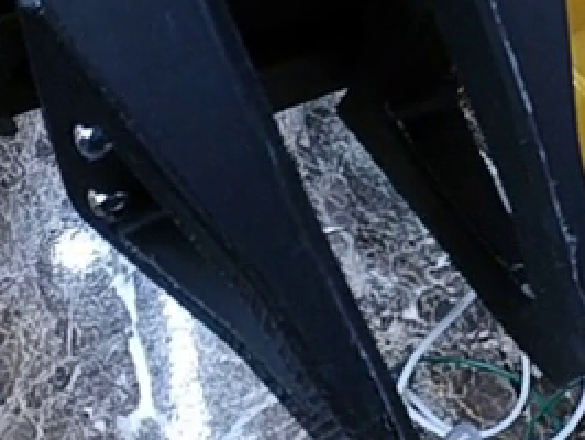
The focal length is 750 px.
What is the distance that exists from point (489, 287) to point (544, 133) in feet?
0.105

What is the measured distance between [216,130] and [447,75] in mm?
55

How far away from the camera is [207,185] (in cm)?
8.7

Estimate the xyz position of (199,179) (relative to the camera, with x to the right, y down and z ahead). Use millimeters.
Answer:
(-11, -5, 87)

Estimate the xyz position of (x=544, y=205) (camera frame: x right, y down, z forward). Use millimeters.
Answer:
(34, -2, 98)

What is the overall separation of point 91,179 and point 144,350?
16.8cm

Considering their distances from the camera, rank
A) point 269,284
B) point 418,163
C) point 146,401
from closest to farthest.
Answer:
point 269,284, point 418,163, point 146,401

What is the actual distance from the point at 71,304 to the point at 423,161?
0.657ft

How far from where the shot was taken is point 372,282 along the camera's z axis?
261mm

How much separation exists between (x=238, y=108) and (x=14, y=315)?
24.2 centimetres

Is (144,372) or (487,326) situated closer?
(487,326)

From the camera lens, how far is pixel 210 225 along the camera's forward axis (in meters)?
0.087

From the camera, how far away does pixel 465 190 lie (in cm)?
12.6

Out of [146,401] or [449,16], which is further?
[146,401]

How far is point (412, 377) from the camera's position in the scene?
9.65 inches

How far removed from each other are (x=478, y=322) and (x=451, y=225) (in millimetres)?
130

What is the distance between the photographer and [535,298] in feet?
0.347

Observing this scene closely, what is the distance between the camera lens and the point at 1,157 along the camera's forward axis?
33.0cm

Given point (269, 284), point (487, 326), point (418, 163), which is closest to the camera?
point (269, 284)

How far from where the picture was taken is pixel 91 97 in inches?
3.48

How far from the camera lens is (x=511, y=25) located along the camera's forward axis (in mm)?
97

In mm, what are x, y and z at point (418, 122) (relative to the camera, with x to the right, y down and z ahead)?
(23, -18, 134)

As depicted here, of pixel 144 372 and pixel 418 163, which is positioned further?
pixel 144 372
